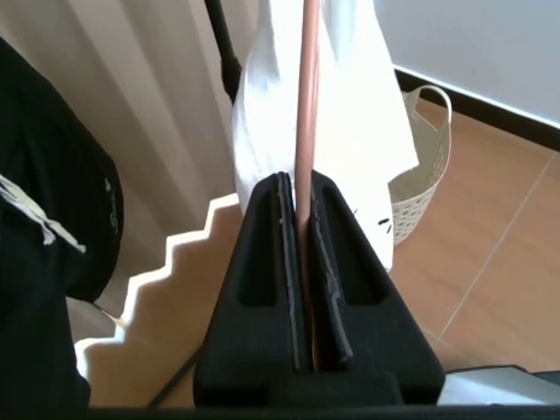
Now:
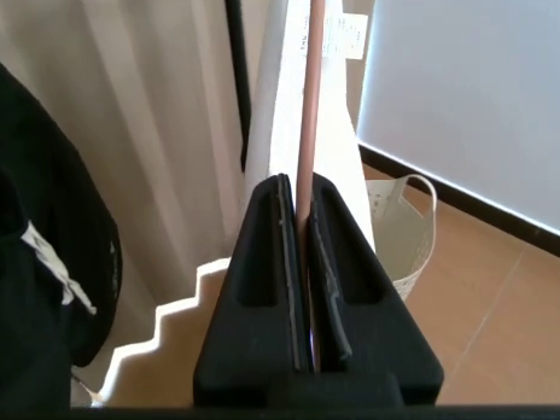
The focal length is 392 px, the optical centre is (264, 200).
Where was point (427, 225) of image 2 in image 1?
[443, 139]
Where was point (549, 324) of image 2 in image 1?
out of view
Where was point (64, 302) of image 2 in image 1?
[46, 242]
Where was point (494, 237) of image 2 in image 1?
[518, 147]
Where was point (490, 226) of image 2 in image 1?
[514, 135]
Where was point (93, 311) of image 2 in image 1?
[82, 250]
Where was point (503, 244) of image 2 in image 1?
[528, 154]
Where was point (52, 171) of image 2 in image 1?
[17, 108]
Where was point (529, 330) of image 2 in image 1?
[552, 240]
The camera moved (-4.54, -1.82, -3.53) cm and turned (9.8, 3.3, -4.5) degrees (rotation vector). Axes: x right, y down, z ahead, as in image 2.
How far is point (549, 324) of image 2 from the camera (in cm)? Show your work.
Match in image 1: out of view, so can't triangulate
Depth ≈ 116.3 cm
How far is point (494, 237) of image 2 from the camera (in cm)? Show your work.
Match in image 1: (518, 147)
Lens distortion: small
Corrected for the turn = (518, 147) rotated by (-9.8, -3.3, 4.5) degrees = (487, 233)
Shift in x = 487 - 494 = -7 px, too small to triangulate
Depth ≈ 138.8 cm
